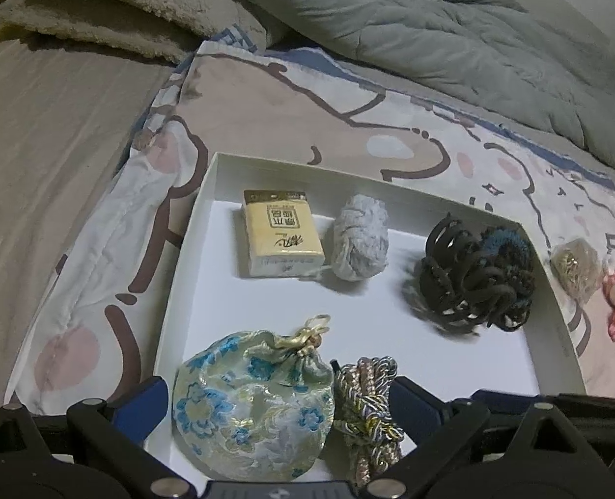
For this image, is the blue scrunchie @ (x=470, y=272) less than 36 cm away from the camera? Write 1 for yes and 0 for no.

1

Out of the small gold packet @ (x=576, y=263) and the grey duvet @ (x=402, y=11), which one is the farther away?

grey duvet

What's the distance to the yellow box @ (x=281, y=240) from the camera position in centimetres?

26.6

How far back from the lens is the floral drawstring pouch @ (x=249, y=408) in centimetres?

17.7

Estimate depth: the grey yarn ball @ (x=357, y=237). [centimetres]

26.7

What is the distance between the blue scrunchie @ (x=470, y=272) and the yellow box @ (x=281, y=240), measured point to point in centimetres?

14.5

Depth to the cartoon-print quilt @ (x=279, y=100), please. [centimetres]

43.3

